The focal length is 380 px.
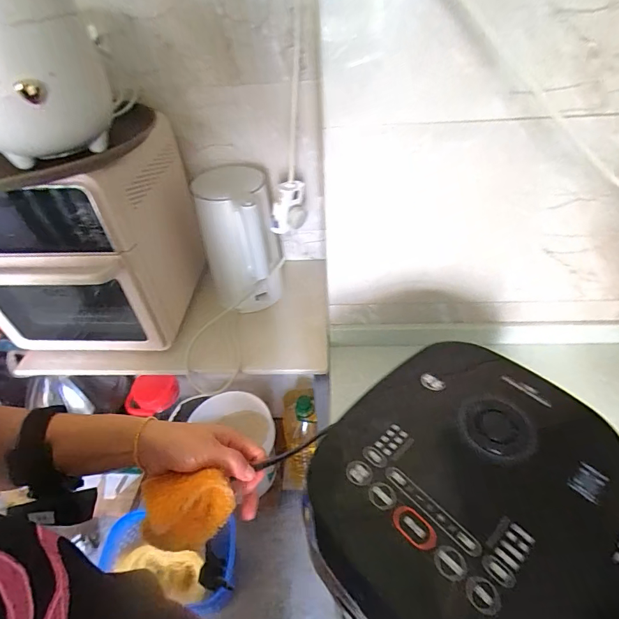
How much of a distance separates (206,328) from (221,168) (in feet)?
1.040

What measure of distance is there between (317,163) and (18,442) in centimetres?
66.3

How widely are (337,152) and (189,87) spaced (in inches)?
15.86

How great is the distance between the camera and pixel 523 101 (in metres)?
0.448

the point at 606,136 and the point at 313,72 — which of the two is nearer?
the point at 606,136

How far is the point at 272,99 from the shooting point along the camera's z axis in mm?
721

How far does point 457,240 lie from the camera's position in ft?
1.901

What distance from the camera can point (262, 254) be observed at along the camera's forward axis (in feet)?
2.314

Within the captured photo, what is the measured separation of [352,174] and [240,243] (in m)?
0.268

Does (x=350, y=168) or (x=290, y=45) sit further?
(x=290, y=45)

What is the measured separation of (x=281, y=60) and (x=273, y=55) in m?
0.022

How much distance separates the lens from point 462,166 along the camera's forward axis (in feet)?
1.622

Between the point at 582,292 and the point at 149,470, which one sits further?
the point at 582,292

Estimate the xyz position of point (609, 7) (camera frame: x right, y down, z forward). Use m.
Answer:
(0.305, -0.307, 0.385)

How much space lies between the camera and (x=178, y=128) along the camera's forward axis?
2.397ft

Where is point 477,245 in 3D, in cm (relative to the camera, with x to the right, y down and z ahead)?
(25.6, -9.8, 58.1)

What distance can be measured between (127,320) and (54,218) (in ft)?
0.738

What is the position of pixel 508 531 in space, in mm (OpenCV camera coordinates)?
(160, 179, 305)

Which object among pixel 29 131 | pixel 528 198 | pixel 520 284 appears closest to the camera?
pixel 29 131

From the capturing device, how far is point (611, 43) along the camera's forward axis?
40.8 centimetres

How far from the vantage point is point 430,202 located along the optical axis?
0.543 m

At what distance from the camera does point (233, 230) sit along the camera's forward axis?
68.4 centimetres

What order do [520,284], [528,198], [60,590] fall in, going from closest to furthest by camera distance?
[60,590]
[528,198]
[520,284]
